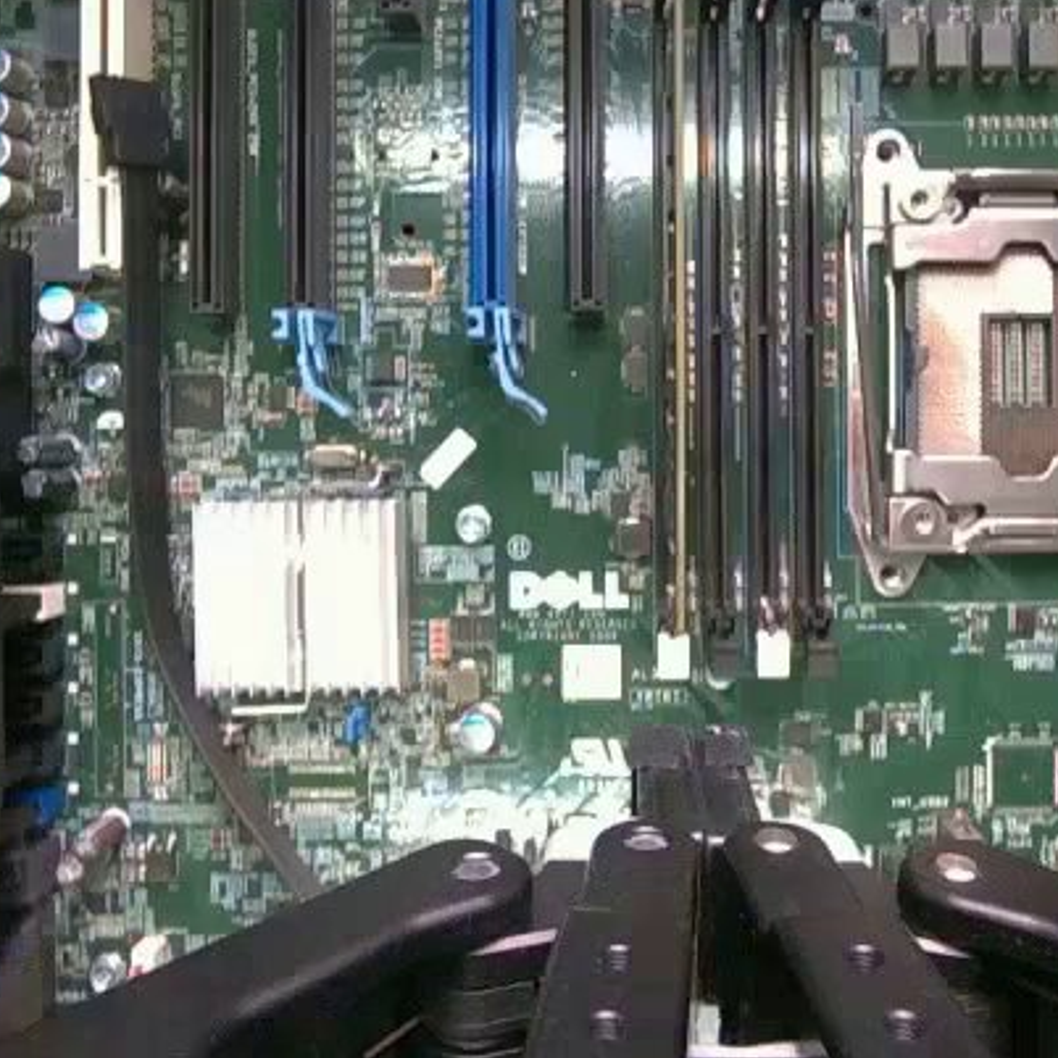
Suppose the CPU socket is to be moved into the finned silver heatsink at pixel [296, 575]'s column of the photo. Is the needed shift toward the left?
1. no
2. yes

2

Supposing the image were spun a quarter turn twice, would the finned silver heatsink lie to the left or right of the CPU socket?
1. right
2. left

1

